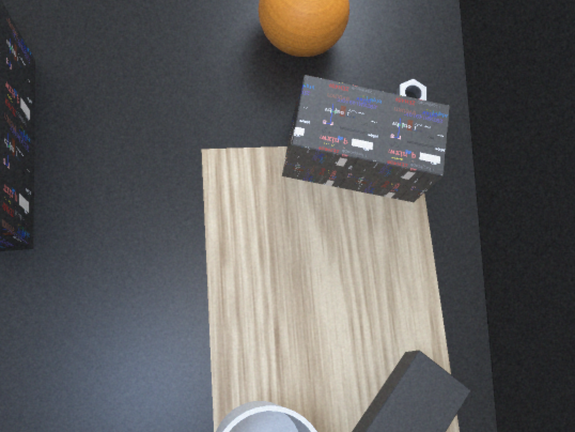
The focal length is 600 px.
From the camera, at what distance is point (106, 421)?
1.573 ft

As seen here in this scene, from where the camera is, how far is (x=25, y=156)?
1.636 feet

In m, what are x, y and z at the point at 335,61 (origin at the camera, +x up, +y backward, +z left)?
(0.151, -0.586, -0.047)

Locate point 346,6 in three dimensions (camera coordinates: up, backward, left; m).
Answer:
(0.187, -0.535, -0.053)

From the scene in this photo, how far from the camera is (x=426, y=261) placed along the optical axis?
1.782 feet

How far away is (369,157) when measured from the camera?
0.478 meters

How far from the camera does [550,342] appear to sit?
103.8 cm

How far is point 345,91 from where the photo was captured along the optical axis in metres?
0.491

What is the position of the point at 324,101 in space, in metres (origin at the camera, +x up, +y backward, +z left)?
(0.093, -0.487, -0.030)

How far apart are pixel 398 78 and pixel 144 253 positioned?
29.4 centimetres

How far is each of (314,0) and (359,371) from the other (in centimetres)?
31.8

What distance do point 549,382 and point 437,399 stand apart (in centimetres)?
67.2

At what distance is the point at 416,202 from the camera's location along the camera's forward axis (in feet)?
1.827

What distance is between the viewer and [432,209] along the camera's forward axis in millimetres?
557

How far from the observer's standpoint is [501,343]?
1.219 m

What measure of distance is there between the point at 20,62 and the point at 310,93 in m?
0.243
